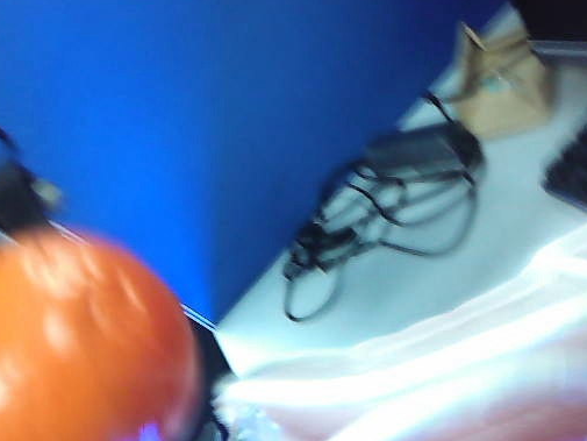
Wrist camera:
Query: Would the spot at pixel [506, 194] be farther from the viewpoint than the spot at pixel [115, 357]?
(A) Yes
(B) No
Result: (A)
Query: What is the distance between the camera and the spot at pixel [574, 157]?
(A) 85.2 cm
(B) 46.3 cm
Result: (B)
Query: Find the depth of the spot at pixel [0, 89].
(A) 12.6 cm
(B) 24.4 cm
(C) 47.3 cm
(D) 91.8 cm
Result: (C)
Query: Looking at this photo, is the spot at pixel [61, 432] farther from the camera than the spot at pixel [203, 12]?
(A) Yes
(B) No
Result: (B)
